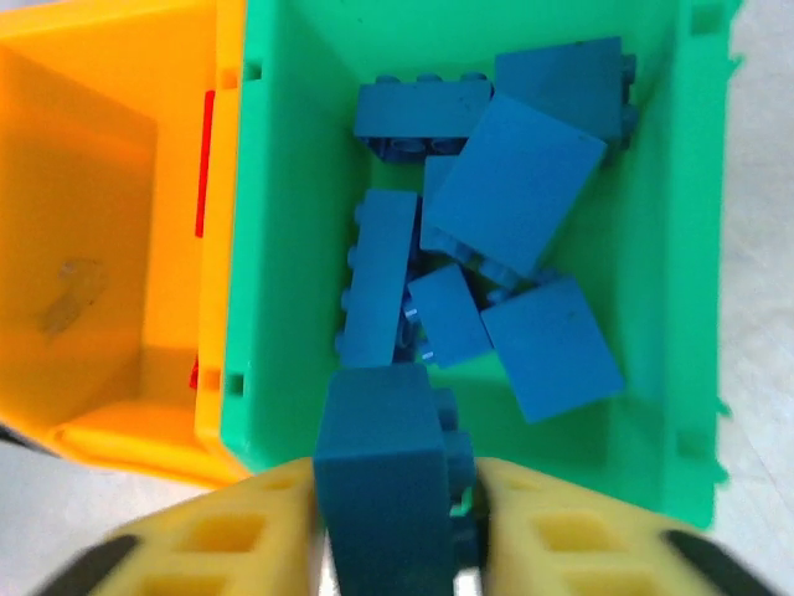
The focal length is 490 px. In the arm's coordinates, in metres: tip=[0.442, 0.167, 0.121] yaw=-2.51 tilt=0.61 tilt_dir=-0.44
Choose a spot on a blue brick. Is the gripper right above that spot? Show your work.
Blue brick: pixel (544, 332)
Going straight down, the gripper lands at: (399, 483)
Error right in the picture ≈ 0.025 m
Error up in the picture ≈ 0.029 m
Picture right, in the arm's axes = (cos(yaw), sin(yaw)) = (cos(-2.51), sin(-2.51)) = (-0.807, -0.590)
Picture up, in the arm's axes = (-sin(yaw), cos(yaw)) = (0.590, -0.807)
Move = error right × picture right + error up × picture up = 0.025 × (-0.807, -0.590) + 0.029 × (0.590, -0.807) = (-0.003, -0.038) m
New position = tip + move = (0.442, 0.167) + (-0.003, -0.038) = (0.439, 0.129) m
Distance to move = √((-0.003)² + (-0.038)²) = 0.038 m
Lined up (within 0.02 m)? 0.038 ≥ 0.02, so no
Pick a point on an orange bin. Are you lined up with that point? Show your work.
Orange bin: pixel (114, 294)
Going straight down, the gripper lands at: (399, 483)
Error right in the picture ≈ -0.169 m
Error up in the picture ≈ 0.048 m
Picture right, in the arm's axes = (cos(yaw), sin(yaw)) = (cos(-2.51), sin(-2.51)) = (-0.807, -0.590)
Picture up, in the arm's axes = (-sin(yaw), cos(yaw)) = (0.590, -0.807)
Move = error right × picture right + error up × picture up = -0.169 × (-0.807, -0.590) + 0.048 × (0.590, -0.807) = (0.165, 0.061) m
New position = tip + move = (0.442, 0.167) + (0.165, 0.061) = (0.607, 0.228) m
Distance to move = √(0.165² + 0.061²) = 0.176 m
Lined up (within 0.02 m)? 0.176 ≥ 0.02, so no
